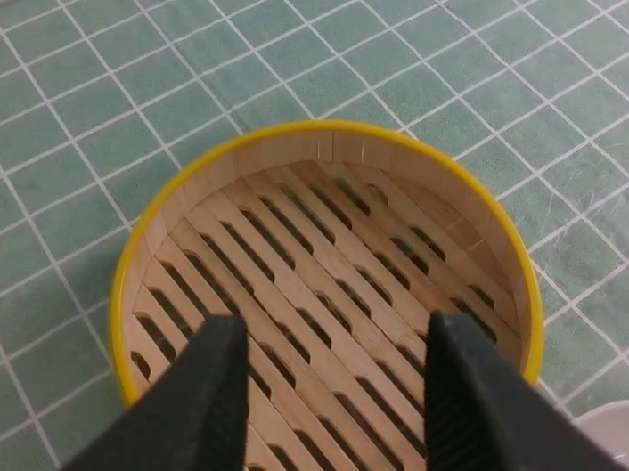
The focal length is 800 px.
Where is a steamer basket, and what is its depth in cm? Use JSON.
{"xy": [324, 231], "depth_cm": 48.6}
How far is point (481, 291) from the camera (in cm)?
46.2
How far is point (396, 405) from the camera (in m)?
0.422
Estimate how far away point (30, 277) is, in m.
0.494
